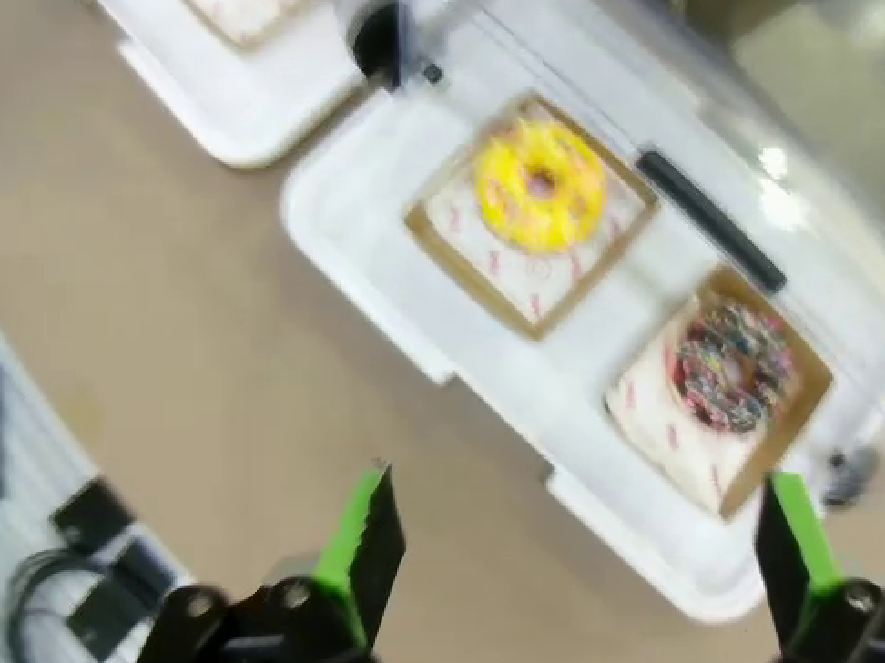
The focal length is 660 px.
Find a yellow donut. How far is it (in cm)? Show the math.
Position in the image: (539, 181)
Opposite edges: (540, 122), (540, 252)
Span in pixels = 252 - 122 = 130 px
Real span ≈ 9.5 cm
Depth = focal length * real span / span in pixels = 660 * 9.5 / 130 = 48.2 cm
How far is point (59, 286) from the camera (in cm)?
43.5
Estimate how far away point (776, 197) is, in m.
0.322
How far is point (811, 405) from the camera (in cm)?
46.8
